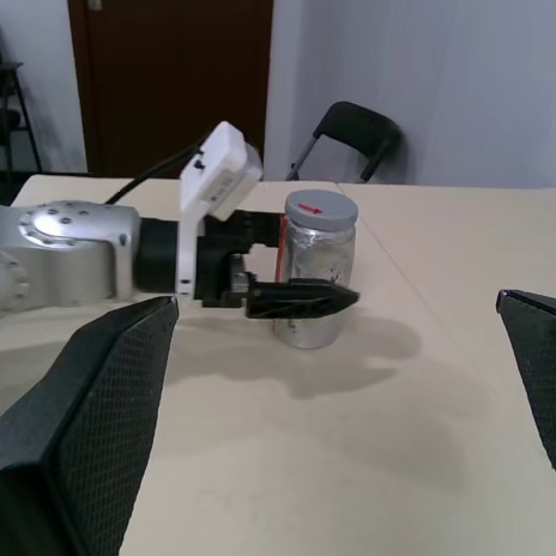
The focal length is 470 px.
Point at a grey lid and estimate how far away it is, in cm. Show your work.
Position in the image: (328, 211)
Edge pixels: (285, 205), (357, 215)
Span in pixels = sqrt((357 - 285)^2 + (215 - 205)^2) = 73 px
Real span: about 4.7 cm
Distance from the camera = focal length * real span / span in pixels = 470 * 4.7 / 73 = 30.3 cm
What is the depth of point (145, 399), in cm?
8.2
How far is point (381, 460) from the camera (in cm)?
26.3
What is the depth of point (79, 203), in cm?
26.9
